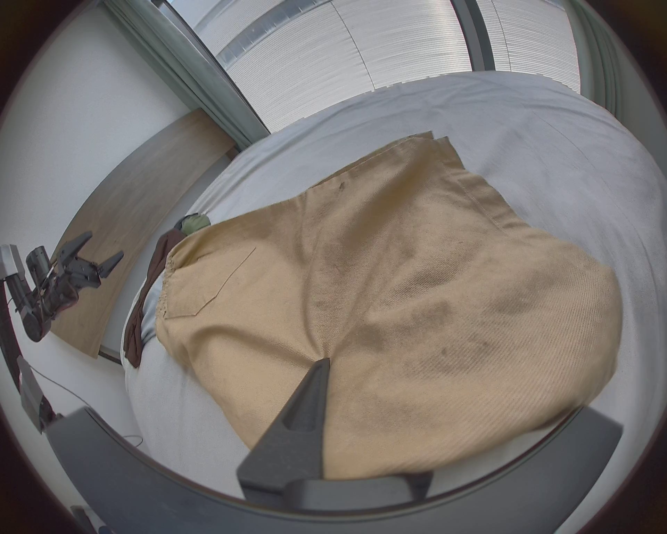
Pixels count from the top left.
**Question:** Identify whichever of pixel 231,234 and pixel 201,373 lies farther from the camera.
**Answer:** pixel 231,234

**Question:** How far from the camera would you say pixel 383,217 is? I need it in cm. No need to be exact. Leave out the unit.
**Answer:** 13

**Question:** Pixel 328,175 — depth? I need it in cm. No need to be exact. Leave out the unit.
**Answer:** 26

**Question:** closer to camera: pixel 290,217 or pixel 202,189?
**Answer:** pixel 290,217

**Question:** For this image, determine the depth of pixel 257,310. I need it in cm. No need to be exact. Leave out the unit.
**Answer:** 12

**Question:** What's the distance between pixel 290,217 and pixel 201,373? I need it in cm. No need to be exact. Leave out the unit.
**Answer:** 17

